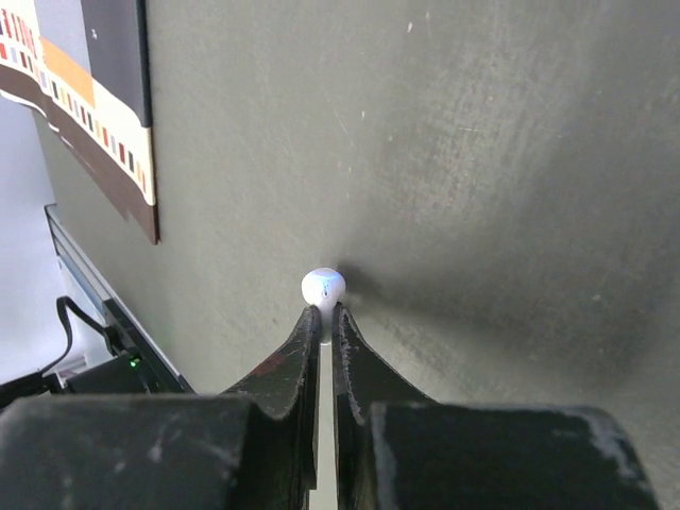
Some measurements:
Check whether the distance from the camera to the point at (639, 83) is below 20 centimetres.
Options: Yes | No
Yes
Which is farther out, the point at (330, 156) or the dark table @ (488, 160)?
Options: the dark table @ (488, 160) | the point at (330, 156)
the point at (330, 156)
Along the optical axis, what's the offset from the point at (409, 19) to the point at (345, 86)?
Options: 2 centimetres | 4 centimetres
2 centimetres
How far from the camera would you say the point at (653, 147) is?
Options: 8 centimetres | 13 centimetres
8 centimetres
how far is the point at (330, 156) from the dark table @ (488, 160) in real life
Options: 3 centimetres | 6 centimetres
6 centimetres
